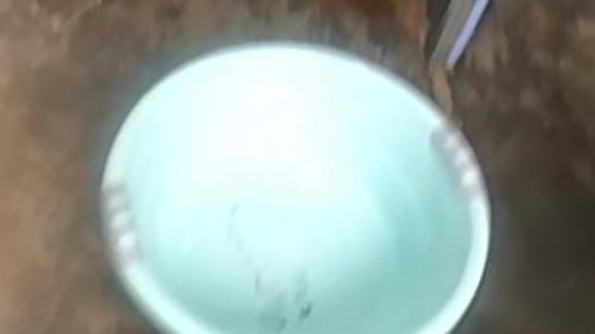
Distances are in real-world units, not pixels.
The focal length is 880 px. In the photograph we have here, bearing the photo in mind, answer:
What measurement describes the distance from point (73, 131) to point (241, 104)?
370mm

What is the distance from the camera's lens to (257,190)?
1623mm

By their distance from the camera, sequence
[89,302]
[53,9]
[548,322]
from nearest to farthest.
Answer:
[89,302] < [548,322] < [53,9]

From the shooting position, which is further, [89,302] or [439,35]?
[439,35]

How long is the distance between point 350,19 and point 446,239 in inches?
22.92

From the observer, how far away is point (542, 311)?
5.560 feet

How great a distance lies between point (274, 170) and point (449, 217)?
316mm

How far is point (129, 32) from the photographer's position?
1883mm

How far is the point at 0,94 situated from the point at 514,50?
1104mm

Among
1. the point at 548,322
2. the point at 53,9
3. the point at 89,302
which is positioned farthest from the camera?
the point at 53,9

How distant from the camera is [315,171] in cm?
161.4

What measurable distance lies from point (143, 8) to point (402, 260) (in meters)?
0.807

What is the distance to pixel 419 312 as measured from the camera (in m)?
1.545

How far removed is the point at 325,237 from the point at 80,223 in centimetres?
44.9

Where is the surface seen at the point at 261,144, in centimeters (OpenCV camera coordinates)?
(-6.7, -4.1, 161.3)

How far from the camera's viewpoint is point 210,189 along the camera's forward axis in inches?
63.68

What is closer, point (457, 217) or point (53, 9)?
point (457, 217)

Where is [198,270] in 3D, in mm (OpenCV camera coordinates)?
(-183, 190, 1608)

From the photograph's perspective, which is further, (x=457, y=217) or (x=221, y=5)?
(x=221, y=5)

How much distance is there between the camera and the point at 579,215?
1.785 meters

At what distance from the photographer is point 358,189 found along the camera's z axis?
63.15 inches

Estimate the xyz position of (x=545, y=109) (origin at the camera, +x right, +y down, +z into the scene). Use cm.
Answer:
(50.5, -11.9, 190.1)

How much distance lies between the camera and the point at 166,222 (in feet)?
5.275
